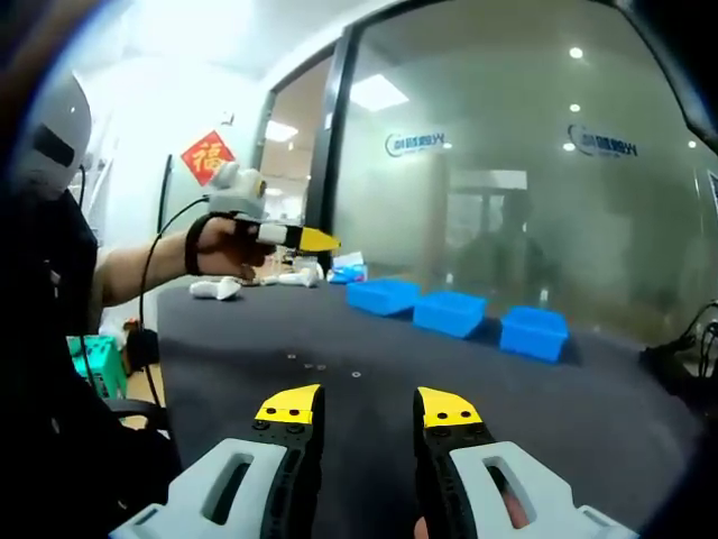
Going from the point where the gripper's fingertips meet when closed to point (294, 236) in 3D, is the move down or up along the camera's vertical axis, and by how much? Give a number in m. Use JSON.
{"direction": "up", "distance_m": 0.100}

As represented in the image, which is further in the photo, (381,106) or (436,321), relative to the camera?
(381,106)

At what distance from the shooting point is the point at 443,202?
2.248 ft

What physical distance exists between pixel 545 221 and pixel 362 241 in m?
0.649

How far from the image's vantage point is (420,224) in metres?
0.747

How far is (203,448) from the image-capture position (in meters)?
0.109

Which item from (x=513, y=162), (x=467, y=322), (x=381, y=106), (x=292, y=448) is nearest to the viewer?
(x=292, y=448)

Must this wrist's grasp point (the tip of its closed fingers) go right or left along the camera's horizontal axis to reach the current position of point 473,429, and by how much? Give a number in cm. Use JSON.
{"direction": "right", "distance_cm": 2.6}

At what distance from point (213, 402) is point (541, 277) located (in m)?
0.700

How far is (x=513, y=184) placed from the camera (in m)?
0.537

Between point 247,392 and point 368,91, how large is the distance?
1160mm

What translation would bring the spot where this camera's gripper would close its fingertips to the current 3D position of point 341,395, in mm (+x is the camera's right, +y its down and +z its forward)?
(-41, 65, 91)

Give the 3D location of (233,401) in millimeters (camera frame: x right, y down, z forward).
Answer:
(-130, 119, 177)

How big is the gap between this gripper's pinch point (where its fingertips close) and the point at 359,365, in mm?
172

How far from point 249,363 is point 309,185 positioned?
955 millimetres

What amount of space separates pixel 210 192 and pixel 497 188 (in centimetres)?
66.8

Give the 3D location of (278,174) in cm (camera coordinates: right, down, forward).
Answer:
(-64.2, -71.5, 146.7)

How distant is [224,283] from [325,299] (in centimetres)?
26.3

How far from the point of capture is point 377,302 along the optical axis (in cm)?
50.9

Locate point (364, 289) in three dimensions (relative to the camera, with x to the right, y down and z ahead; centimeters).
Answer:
(-1.5, 2.7, 52.9)

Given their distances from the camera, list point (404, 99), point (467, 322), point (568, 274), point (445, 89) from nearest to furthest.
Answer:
1. point (467, 322)
2. point (568, 274)
3. point (445, 89)
4. point (404, 99)

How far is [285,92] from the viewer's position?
56.15 inches

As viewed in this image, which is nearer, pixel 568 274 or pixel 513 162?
pixel 568 274

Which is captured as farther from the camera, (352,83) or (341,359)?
(352,83)

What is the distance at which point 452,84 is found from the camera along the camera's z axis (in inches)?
23.46

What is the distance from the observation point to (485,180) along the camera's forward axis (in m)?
0.591

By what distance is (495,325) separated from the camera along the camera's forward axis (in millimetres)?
481
